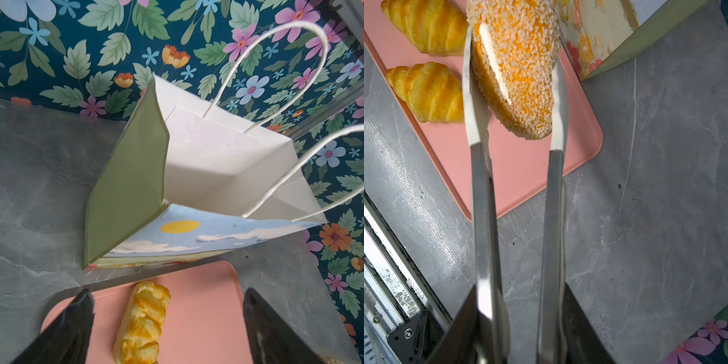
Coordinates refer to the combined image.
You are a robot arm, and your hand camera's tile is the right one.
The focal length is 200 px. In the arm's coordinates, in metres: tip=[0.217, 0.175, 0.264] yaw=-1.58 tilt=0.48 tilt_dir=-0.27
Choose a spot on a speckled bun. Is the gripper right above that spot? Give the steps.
Speckled bun: pixel (516, 68)
Going straight down, the gripper lands at: (496, 205)
Error right in the image ≈ 0.002 m
Error up in the image ≈ 0.103 m
Image right, in the arm's axes = (cos(yaw), sin(yaw)) = (cos(-1.58), sin(-1.58)) = (-0.009, -1.000)
Image up, in the arm's axes = (-sin(yaw), cos(yaw)) = (1.000, -0.009)
Move = error right × image right + error up × image up = 0.002 × (-0.009, -1.000) + 0.103 × (1.000, -0.009) = (0.103, -0.003) m
New position = tip + move = (0.217, 0.175) + (0.103, -0.003) = (0.320, 0.172) m
Length of the move = √(0.103² + (-0.003)²) = 0.103 m
Lined up (within 0.02 m)? 0.103 ≥ 0.02, so no
